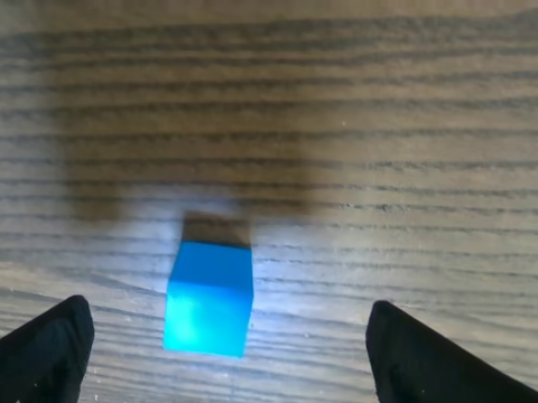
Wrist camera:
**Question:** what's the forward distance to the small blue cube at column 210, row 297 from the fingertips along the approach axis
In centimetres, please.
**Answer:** 1.0

